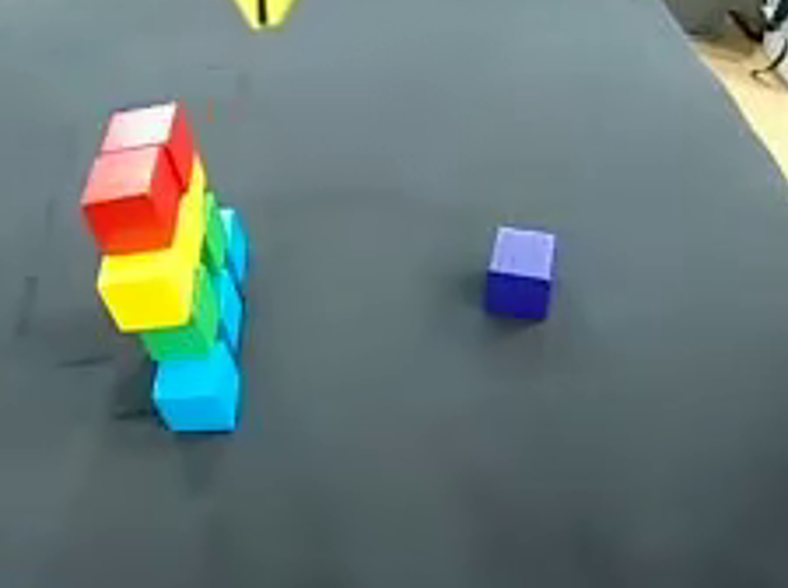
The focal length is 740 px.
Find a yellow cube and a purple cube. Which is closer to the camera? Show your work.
Yellow cube: pixel (145, 292), depth ~ 28.5 cm
Purple cube: pixel (520, 278), depth ~ 33.1 cm
Depths: 28.5 < 33.1
Closer to the camera: yellow cube
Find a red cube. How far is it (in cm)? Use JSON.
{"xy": [131, 197], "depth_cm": 26.5}
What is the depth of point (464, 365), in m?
0.341
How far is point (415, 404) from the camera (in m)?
0.333
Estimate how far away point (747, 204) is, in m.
0.376
